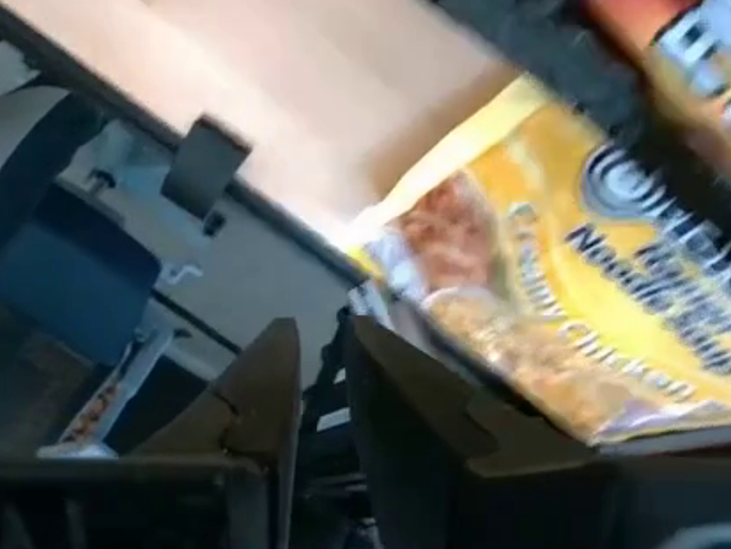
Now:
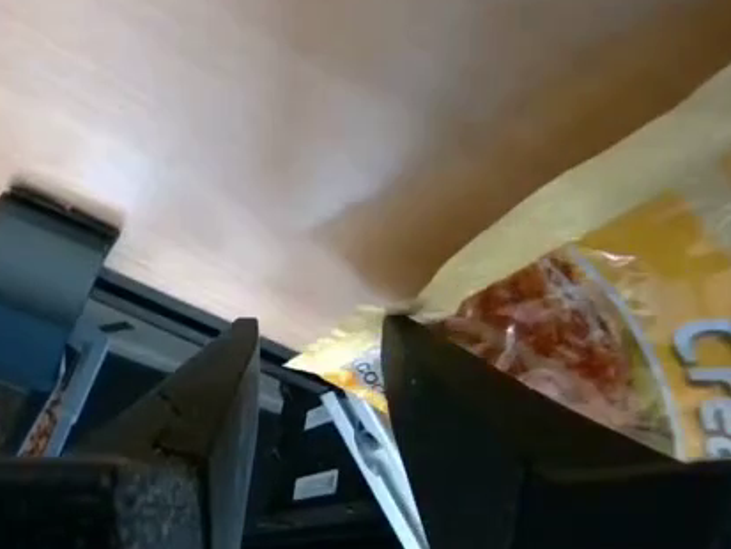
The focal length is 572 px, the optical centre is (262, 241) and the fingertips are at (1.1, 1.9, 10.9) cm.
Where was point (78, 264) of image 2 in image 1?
[224, 169]
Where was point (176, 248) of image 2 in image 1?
[277, 166]
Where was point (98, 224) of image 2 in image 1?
[242, 143]
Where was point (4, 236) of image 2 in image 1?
[188, 149]
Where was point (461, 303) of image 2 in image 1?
[415, 202]
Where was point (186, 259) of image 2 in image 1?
[282, 173]
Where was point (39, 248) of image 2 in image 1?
[206, 157]
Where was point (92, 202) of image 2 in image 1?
[241, 131]
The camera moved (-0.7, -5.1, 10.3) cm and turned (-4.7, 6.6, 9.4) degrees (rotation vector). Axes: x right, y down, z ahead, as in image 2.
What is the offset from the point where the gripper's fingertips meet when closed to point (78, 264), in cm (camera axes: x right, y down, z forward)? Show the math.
In image 1: (224, 169)
Lens distortion: small
Without the rotation = (224, 169) rotated by (4.7, -6.6, -9.4) degrees = (141, 132)
Disparity in y = 132 - 264 = -132 px
Pixels from centre = 132 - 241 = -109 px
Depth = (focal length × move down - pixels from centre × move ahead) / disparity = (572 × (-5.1) - (-109) × 10.3) / (-132) = (-2917.2 - (-1122.7)) / (-132) = -1794.5 / (-132) = 13.6 cm
Right of the camera = (x - centre x) × depth / focal length = (78 - 262) × 13.6 / 572 = -4.4 cm
Down from the camera = (y - centre y) × depth / focal length = (264 - 241) × 13.6 / 572 = 0.5 cm
Offset = (right, down, depth) - fingertips = (-4.4, 0.5, 13.6) - (1.1, 1.9, 10.9) = (-5.5, -1.4, 2.7) cm
Between the fingers? no
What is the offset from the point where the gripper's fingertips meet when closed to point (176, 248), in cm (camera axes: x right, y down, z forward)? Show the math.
In image 1: (277, 166)
Lens distortion: small
Without the rotation = (277, 166) rotated by (4.7, -6.6, -9.4) degrees = (194, 121)
Disparity in y = 121 - 248 = -127 px
Pixels from centre = 121 - 241 = -120 px
Depth = (focal length × move down - pixels from centre × move ahead) / disparity = (572 × (-5.1) - (-120) × 10.3) / (-127) = (-2917.2 - (-1236)) / (-127) = -1681.2 / (-127) = 13.2 cm
Right of the camera = (x - centre x) × depth / focal length = (176 - 262) × 13.2 / 572 = -2.0 cm
Down from the camera = (y - centre y) × depth / focal length = (248 - 241) × 13.2 / 572 = 0.2 cm
Offset = (right, down, depth) - fingertips = (-2.0, 0.2, 13.2) - (1.1, 1.9, 10.9) = (-3.1, -1.7, 2.3) cm
Between the fingers? no
